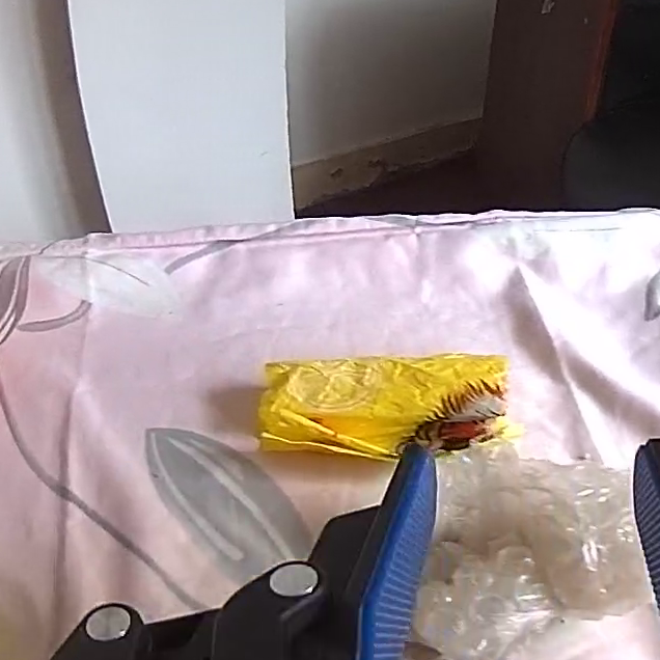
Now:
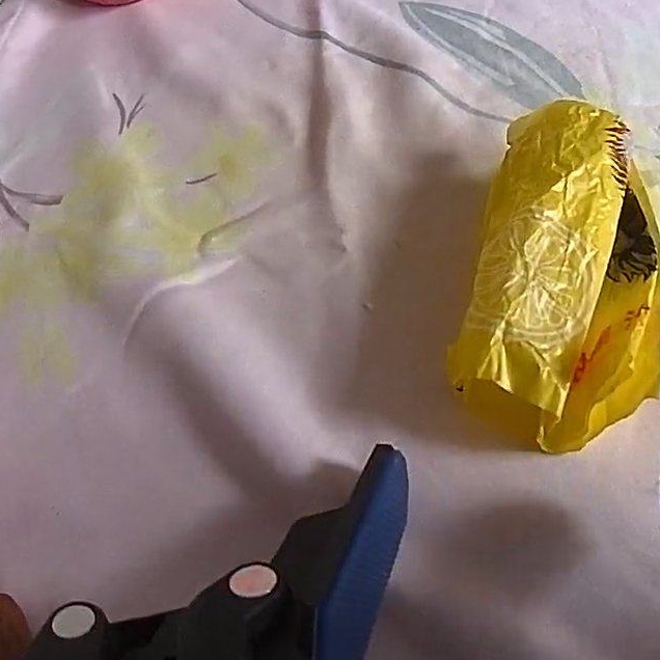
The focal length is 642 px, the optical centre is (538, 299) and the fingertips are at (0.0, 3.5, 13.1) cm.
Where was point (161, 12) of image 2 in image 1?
out of view
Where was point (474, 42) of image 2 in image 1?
[209, 492]
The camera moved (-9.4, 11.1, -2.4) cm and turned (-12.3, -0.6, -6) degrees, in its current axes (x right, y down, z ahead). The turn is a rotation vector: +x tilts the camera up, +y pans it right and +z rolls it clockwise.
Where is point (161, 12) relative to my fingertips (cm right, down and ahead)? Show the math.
Match in image 1: out of view, so can't triangulate
Estimated depth ≈ 20.9 cm
Right of the camera ≈ -15.4 cm
Down from the camera ≈ -11.7 cm
Offset = (right, down, depth) - fingertips = (-15.4, -11.7, 20.9) - (0.0, 3.5, 13.1) = (-15.4, -15.2, 7.8) cm
Would closing now pinch that exact spot? no
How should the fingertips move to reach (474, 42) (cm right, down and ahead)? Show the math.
Match in image 1: (209, 492)
Lens distortion: too large to triangulate
Estimated depth ≈ 23.2 cm
Right of the camera ≈ -2.5 cm
Down from the camera ≈ -9.9 cm
Offset = (right, down, depth) - fingertips = (-2.5, -9.9, 23.2) - (0.0, 3.5, 13.1) = (-2.5, -13.4, 10.1) cm
Would closing now pinch that exact spot? no
